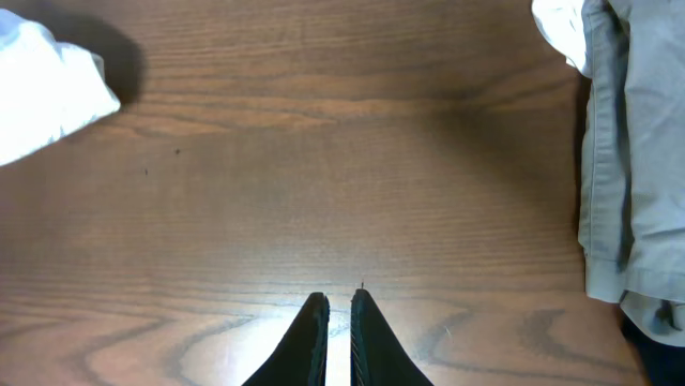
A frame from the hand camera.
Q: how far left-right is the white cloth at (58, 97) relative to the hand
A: 25.4 centimeters left.
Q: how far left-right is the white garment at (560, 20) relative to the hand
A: 20.0 centimeters right.
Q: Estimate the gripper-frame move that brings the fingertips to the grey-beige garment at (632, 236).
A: 22.5 centimeters right / 7.1 centimeters down / 15.7 centimeters forward.
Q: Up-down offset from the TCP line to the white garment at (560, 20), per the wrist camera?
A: 8.2 centimeters up.
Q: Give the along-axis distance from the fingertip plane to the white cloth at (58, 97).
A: Approx. 24.3 centimeters.
